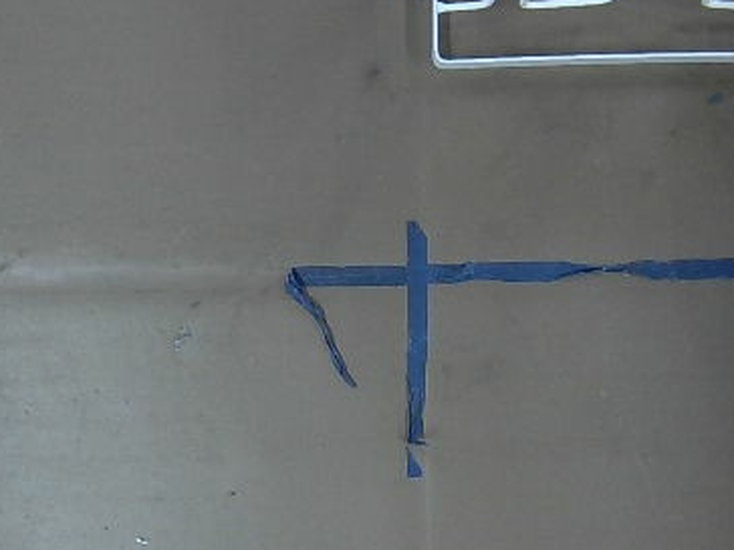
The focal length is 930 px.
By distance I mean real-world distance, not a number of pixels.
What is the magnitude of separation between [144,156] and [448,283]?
0.163 meters

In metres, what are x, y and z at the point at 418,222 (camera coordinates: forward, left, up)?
(0.463, -0.025, 0.026)

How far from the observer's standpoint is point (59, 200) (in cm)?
46.2

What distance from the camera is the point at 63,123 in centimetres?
46.1

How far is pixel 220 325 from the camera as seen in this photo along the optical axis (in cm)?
46.4

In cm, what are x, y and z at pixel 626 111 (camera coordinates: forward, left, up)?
(46.2, -12.5, 7.8)

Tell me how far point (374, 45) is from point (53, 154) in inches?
6.57

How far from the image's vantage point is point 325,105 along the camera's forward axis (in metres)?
0.461

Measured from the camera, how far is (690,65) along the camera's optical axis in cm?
46.1

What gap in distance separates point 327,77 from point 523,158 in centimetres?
10.3

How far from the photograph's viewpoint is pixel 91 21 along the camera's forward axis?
1.508 ft

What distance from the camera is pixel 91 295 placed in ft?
1.519

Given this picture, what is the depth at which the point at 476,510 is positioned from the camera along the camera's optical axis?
1.530ft

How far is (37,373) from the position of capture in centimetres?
46.4

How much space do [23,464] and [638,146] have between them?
345 millimetres

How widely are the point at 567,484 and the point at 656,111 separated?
0.615ft

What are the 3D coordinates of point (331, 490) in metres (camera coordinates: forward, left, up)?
(0.466, 0.018, -0.109)

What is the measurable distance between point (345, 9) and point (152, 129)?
0.365 feet
